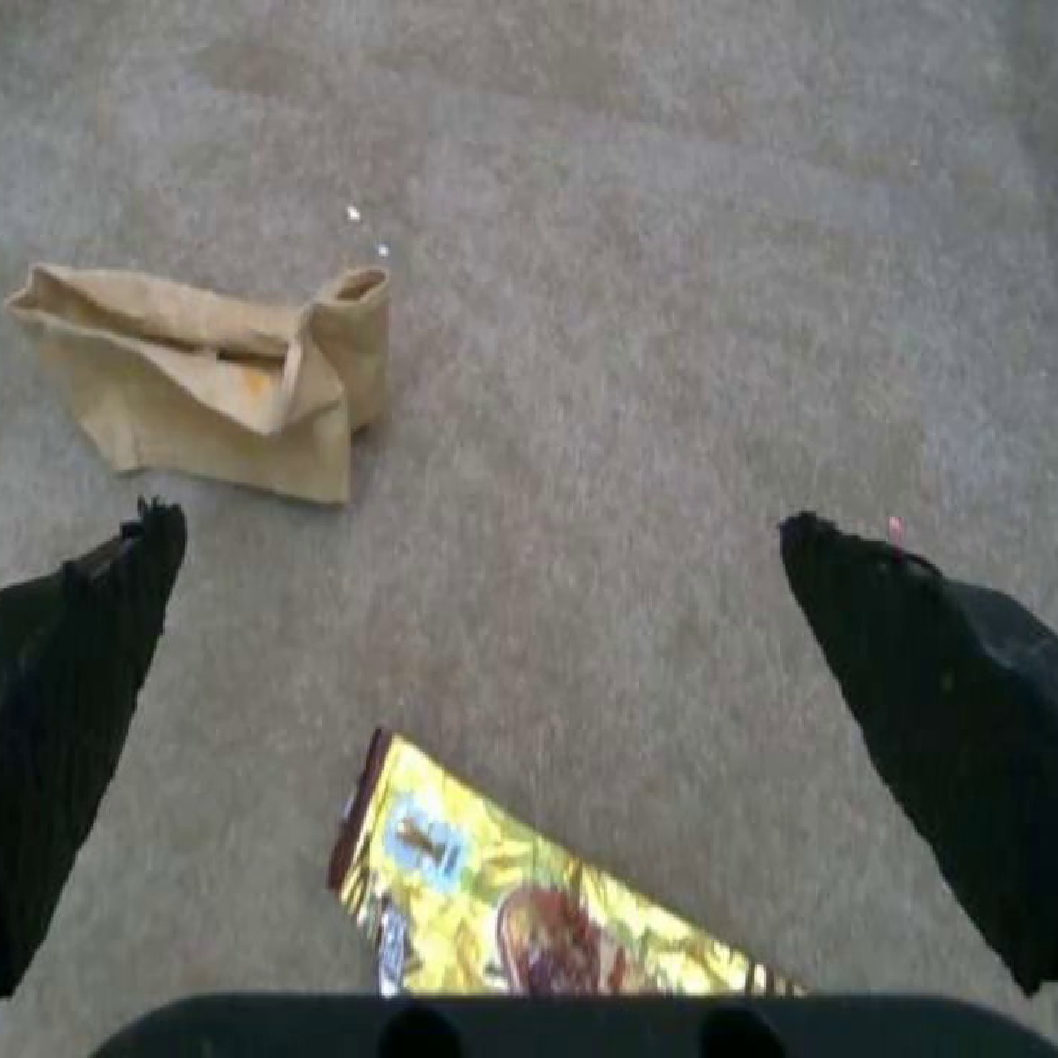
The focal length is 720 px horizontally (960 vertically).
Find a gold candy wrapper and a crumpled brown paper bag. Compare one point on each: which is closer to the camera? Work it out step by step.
Gold candy wrapper: at (517, 895), depth ≈ 26.7 cm
Crumpled brown paper bag: at (209, 373), depth ≈ 31.0 cm
Compare the depths: 26.7 < 31.0
Closer: gold candy wrapper
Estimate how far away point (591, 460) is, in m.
0.373
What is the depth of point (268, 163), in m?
0.480
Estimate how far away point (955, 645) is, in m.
0.086
